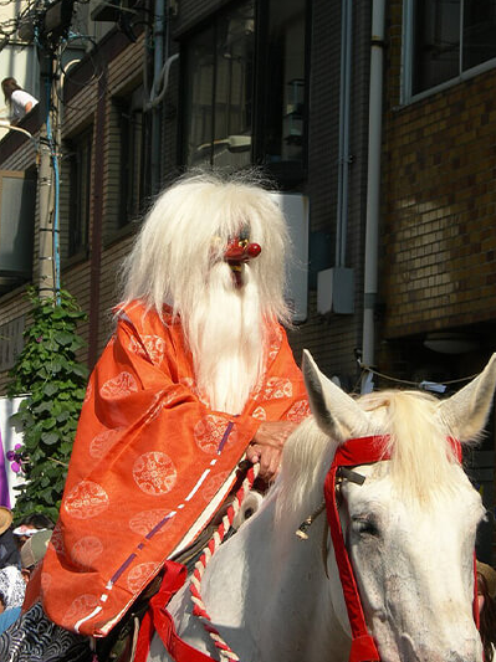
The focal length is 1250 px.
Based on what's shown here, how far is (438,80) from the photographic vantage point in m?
10.6

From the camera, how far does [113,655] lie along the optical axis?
3.90 metres

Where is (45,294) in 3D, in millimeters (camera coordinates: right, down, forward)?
(-1899, -338, 11720)

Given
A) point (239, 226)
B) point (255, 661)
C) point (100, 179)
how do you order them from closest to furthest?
point (255, 661) → point (239, 226) → point (100, 179)

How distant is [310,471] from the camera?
3237 mm

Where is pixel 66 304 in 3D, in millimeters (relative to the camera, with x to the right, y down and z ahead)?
(-1662, -239, 11455)

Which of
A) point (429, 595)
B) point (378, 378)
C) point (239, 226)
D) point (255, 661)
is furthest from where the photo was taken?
point (378, 378)

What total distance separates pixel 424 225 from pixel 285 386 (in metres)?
6.29

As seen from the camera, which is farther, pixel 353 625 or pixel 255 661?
pixel 255 661

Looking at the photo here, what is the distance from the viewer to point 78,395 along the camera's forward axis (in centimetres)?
1116

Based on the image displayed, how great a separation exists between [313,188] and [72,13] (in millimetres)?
3342

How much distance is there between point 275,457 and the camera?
12.8 ft

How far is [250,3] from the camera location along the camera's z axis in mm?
13003

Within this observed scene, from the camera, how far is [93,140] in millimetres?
19412

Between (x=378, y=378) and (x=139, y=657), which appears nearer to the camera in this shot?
(x=139, y=657)

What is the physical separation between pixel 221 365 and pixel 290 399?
268 millimetres

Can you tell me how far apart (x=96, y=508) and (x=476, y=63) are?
7.15m

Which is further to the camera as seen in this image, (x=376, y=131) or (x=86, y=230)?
(x=86, y=230)

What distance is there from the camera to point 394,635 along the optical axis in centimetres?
278

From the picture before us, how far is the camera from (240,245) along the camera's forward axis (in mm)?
4365

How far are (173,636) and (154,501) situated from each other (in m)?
0.50

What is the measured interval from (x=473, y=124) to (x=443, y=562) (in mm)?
7613

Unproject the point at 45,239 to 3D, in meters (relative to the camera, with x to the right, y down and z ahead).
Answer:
(-1.98, -0.90, 12.22)
